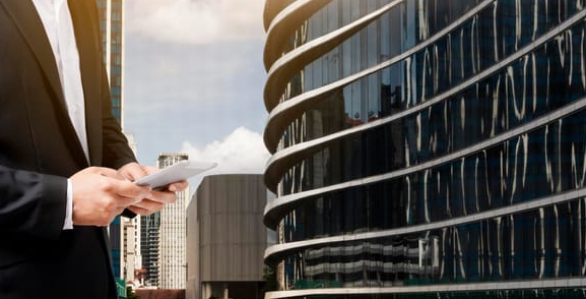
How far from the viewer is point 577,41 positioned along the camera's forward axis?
1220 inches

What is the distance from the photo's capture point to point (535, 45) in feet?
111

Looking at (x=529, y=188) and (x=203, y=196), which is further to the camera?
(x=203, y=196)

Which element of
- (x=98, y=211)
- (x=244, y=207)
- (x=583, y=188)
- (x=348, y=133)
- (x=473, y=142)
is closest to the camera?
(x=98, y=211)

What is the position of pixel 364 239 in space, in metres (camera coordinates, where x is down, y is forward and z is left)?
(4.55, 48.09, -3.60)

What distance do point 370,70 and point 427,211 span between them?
841 centimetres

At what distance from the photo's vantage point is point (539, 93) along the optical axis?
34.2 meters

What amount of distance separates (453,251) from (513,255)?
233 inches

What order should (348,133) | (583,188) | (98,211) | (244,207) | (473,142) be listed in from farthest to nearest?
(244,207) → (348,133) → (473,142) → (583,188) → (98,211)

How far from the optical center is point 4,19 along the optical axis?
5.71 feet

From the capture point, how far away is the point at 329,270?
51.3 metres

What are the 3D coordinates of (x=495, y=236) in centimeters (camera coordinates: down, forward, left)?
(342, 3737, -797)

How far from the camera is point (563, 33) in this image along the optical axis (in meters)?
32.1

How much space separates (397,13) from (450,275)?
42.4 ft

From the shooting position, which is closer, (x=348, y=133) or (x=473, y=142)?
(x=473, y=142)

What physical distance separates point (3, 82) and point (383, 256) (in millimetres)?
46266

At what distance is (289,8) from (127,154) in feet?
166

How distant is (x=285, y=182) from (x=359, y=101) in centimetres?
1005

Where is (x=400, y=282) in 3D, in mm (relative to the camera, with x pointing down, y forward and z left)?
(6365, 45556, -5171)

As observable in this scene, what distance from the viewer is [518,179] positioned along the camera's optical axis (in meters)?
35.5

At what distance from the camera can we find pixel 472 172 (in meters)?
39.6

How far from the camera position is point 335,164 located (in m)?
51.0

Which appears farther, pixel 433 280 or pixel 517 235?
pixel 433 280
